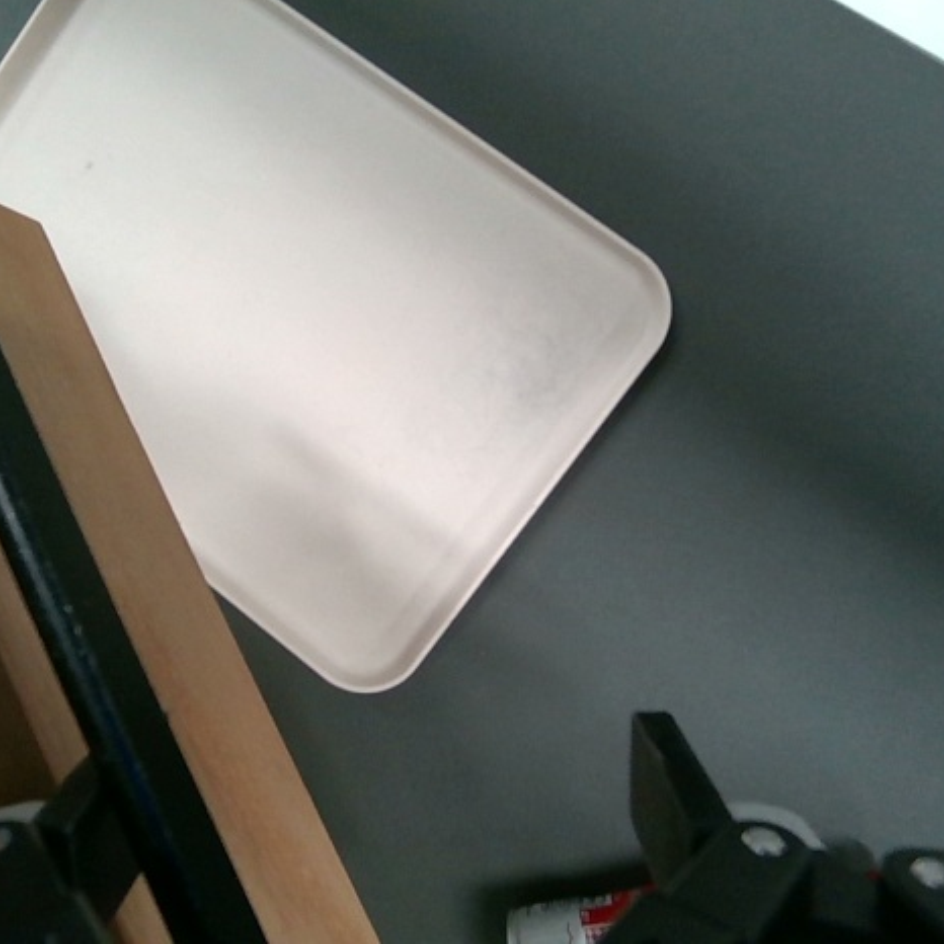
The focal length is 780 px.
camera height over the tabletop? about 408 mm
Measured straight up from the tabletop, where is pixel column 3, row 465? about 298 mm
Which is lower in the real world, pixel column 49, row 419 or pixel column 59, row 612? pixel column 49, row 419
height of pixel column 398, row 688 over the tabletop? about 0 mm
